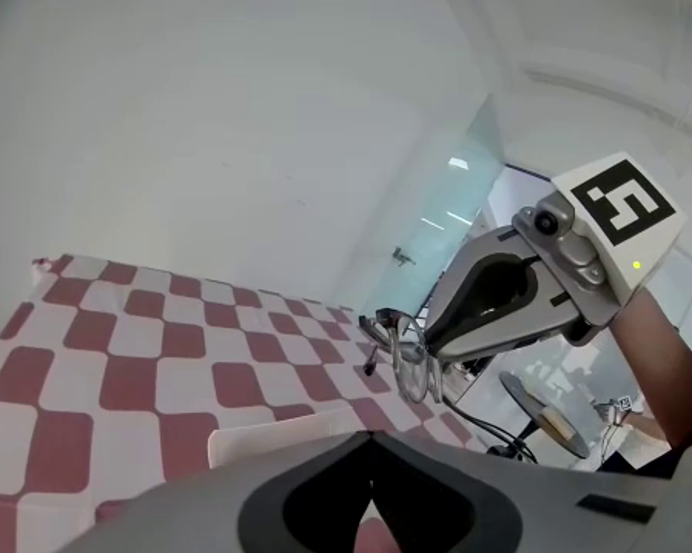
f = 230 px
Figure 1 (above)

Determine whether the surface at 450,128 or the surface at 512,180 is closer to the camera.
the surface at 450,128
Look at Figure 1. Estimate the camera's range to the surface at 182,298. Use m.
Its depth is about 0.41 m.
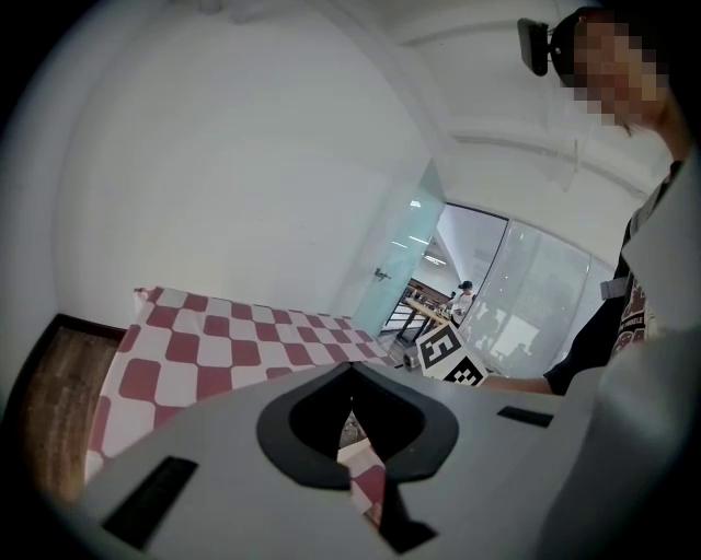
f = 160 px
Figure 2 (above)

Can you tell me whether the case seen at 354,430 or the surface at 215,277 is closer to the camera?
Should be the case seen at 354,430.
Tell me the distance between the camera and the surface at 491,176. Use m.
Estimated at 1.63 m.
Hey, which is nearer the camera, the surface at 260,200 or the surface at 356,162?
The surface at 260,200 sits closer.
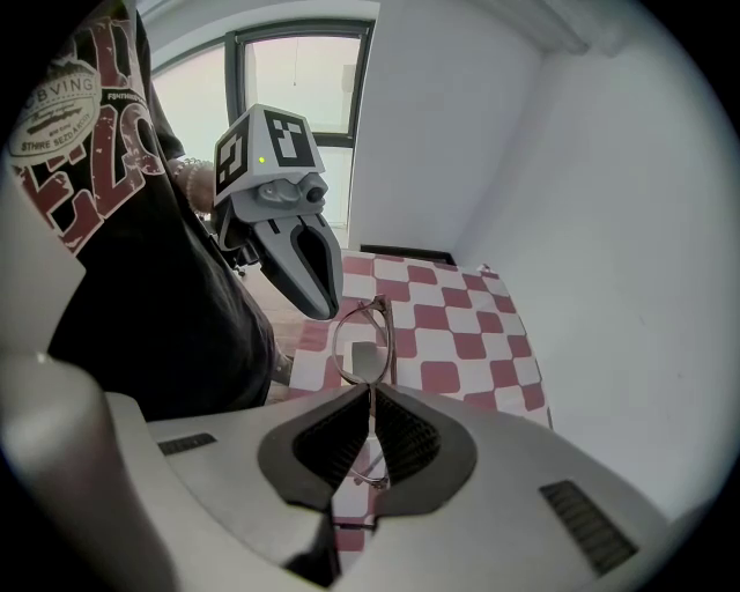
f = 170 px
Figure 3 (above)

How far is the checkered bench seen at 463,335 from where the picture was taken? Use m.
Roughly 0.38 m.
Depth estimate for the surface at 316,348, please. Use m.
About 0.32 m.
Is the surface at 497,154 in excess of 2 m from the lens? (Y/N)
N.
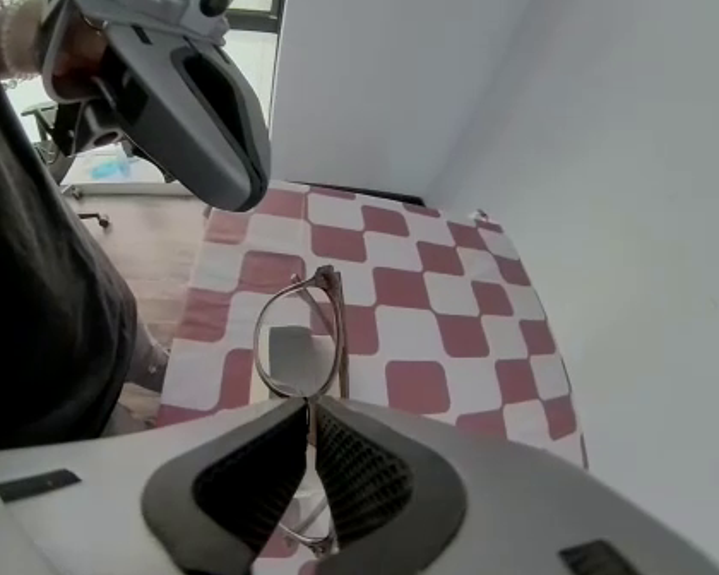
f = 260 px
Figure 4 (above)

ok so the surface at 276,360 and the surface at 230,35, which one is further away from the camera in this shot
My answer is the surface at 230,35.
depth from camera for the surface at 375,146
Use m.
Depth: 1.32 m.
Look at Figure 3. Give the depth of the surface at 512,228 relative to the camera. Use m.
0.96 m or so.
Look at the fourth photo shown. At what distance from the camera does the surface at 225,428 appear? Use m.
The camera is 0.07 m from the surface at 225,428.
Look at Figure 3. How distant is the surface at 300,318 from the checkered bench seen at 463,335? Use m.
Estimated: 1.11 m.
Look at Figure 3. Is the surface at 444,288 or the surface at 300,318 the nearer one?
It looks like the surface at 444,288 is nearer.
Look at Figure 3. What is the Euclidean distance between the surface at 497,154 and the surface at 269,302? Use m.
Approximately 2.05 m.
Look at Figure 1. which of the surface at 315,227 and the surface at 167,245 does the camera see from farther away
The surface at 315,227, by depth.
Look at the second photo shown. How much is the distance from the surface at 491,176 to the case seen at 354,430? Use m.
Somewhere around 2.92 m.
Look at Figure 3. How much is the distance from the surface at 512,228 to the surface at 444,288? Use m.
It comes to 1.01 m.
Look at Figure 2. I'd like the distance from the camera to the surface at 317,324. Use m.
Somewhere near 0.63 m.
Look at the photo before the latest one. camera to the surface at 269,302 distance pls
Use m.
It's 1.23 m away.
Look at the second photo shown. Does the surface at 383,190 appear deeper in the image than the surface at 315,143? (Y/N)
Y.
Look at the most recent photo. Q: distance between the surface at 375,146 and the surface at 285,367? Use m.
It's about 1.38 m.
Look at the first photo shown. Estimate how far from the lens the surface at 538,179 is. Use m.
The depth is 1.77 m.
